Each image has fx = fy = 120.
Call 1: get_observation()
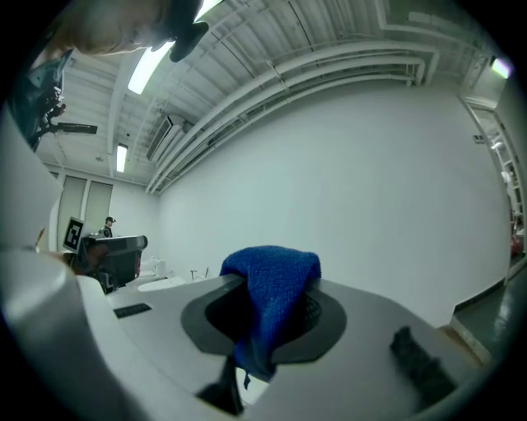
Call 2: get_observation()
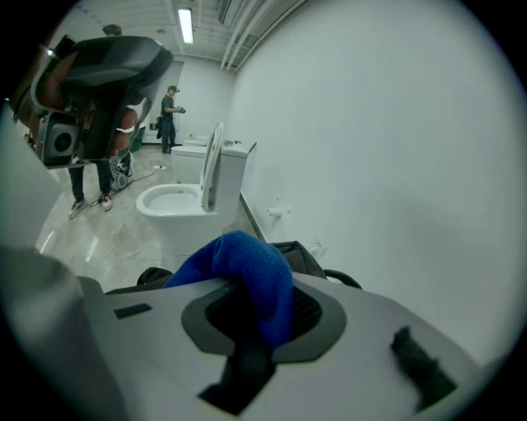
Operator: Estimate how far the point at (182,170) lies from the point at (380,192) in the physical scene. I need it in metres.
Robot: 1.8 m
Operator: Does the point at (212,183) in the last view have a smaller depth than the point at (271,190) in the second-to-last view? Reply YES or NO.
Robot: YES
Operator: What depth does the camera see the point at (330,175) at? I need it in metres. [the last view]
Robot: 0.5 m
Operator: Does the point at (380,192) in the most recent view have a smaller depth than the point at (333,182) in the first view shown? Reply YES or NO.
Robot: YES
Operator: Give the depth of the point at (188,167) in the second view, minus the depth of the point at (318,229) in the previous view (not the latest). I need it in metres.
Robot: 0.4 m
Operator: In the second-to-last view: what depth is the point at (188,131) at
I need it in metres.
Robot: 1.3 m
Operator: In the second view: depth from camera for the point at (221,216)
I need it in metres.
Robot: 0.8 m
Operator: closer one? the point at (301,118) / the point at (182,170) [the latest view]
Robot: The point at (301,118)
